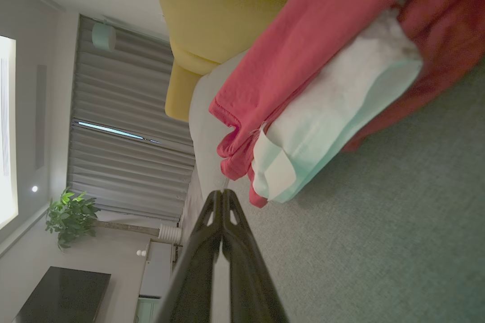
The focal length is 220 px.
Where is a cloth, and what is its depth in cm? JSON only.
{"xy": [370, 73], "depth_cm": 9.8}
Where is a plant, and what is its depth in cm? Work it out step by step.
Location: (70, 216)
Edges: (67, 247), (75, 197)
Size in the image = √((75 - 67)² + (247 - 197)²) = 51 px
Physical size ≈ 71.7 cm
Depth = focal length · physical size / size in the image = 220 · 71.7 / 51 = 309.3 cm
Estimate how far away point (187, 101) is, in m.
2.706
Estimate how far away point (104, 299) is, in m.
2.490
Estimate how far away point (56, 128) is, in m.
3.358
